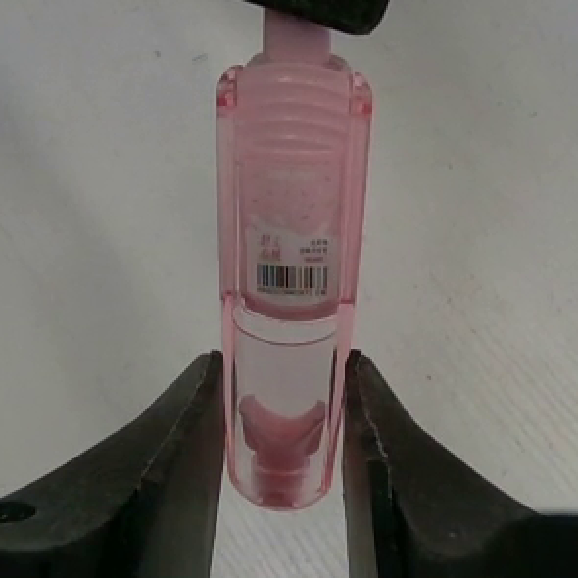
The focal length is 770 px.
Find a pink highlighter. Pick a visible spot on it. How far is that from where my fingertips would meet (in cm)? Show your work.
Where the fingertips would meet: pixel (285, 375), depth ≈ 14.9 cm
Pink highlighter: pixel (292, 110), depth ≈ 12.9 cm
Ahead = object depth − fingertip depth = 12.9 − 14.9 = -2.0 cm
Right of the fingertips ≈ 0.2 cm
Down from the fingertips ≈ -4.7 cm
Total distance = √(ahead² + right² + down²) = √((-2.0)² + 0.2² + (-4.7)²) = 5.1 cm
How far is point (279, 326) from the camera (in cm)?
13.9
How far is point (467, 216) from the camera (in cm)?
29.5
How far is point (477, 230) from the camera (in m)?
0.29
